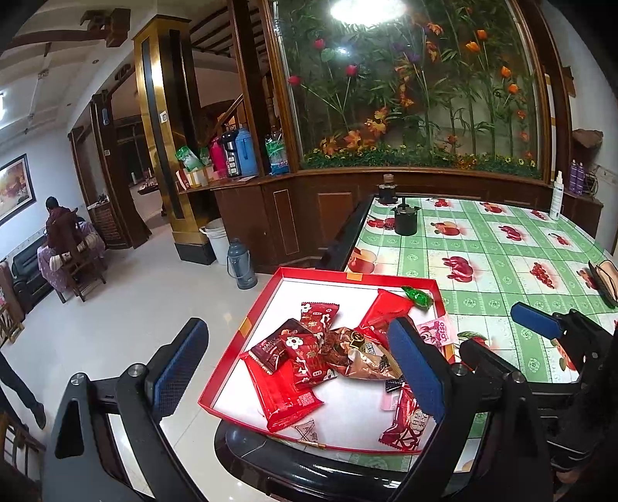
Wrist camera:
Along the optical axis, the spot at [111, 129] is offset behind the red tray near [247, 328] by 2.04 meters.
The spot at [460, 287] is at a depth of 0.33 meters.
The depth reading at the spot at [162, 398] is 0.06 meters.
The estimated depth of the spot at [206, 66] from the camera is 3.01 meters.
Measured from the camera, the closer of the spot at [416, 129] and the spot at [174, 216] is the spot at [416, 129].
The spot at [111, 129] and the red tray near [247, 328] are 3.86 meters apart.
